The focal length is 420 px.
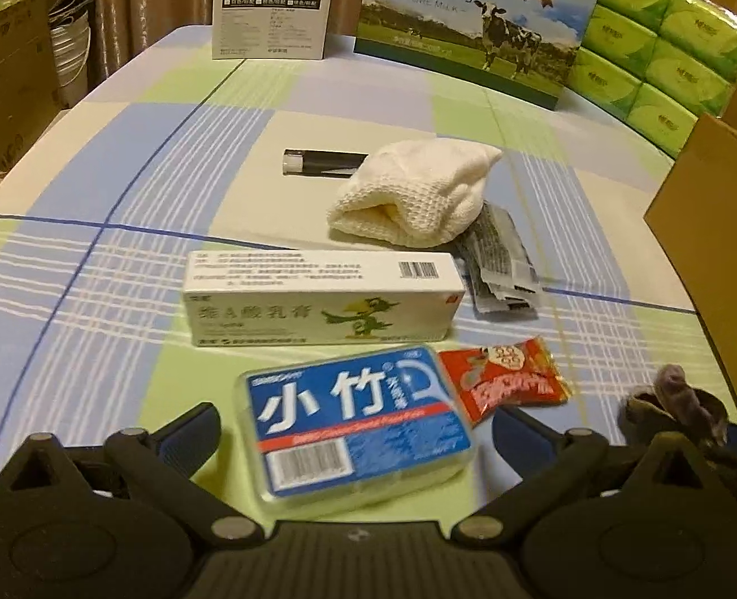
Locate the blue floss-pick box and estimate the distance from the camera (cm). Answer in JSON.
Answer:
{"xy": [359, 426], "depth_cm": 14.7}

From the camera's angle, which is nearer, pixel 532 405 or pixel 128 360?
pixel 128 360

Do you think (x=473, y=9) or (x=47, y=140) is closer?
(x=47, y=140)

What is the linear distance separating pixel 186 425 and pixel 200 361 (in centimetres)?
7.5

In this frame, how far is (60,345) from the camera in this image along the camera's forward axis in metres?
0.174

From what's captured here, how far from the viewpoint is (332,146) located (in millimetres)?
322

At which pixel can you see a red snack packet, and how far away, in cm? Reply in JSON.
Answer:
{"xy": [504, 381], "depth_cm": 18.8}

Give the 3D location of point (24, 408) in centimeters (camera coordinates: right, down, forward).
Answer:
(-16.5, 5.2, 14.7)

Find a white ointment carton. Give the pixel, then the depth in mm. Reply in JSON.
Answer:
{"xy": [324, 298], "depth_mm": 183}

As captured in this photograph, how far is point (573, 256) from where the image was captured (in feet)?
0.943

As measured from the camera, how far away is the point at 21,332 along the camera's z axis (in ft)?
0.562

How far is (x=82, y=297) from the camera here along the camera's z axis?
7.66 inches

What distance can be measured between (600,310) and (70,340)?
0.321 meters

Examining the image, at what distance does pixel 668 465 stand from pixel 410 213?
0.580ft

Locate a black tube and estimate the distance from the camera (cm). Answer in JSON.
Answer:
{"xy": [320, 162], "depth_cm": 28.9}

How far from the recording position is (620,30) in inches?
17.82

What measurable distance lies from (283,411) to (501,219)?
18.6 cm

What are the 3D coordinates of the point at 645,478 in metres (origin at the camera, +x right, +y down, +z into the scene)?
(0.057, 0.036, 0.067)

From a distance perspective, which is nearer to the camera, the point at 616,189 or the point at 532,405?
the point at 532,405

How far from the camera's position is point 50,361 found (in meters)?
0.167

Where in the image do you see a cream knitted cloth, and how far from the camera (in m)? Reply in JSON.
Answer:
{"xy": [419, 199], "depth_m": 0.218}

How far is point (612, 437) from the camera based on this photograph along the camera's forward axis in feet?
0.638
